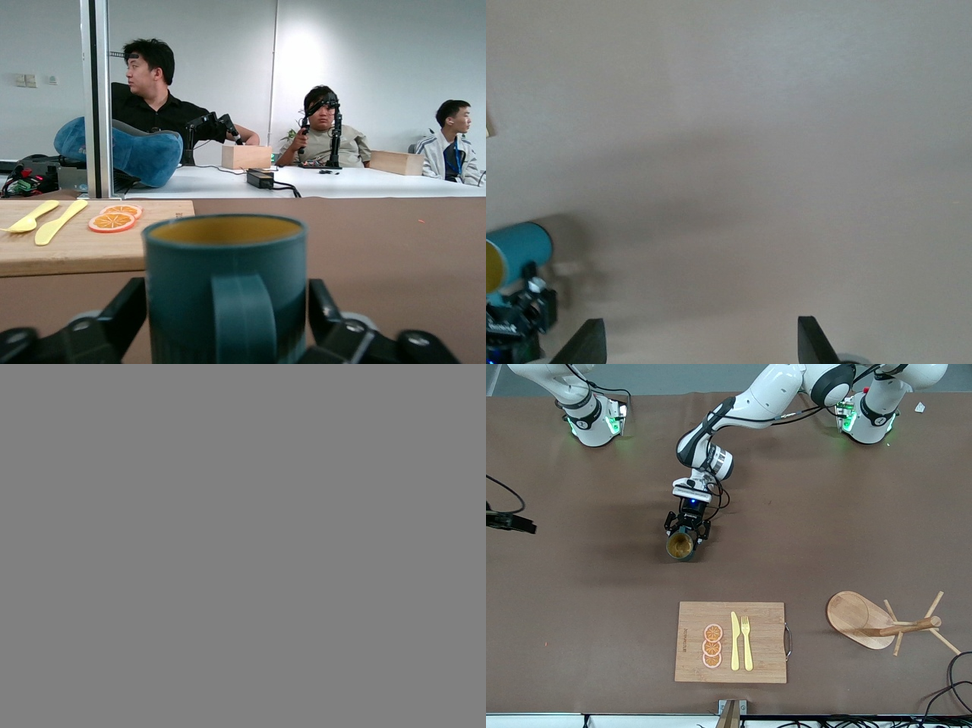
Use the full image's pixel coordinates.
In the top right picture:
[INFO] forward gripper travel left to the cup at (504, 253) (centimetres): 24.9
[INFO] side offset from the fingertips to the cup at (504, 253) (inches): 10.5 left
